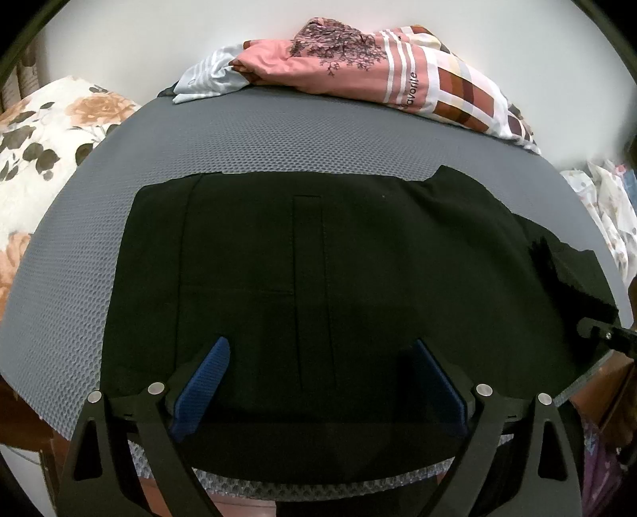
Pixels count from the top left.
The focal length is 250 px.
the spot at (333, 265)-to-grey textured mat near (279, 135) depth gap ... 11.5 centimetres
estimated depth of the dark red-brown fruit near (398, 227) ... No dark red-brown fruit visible
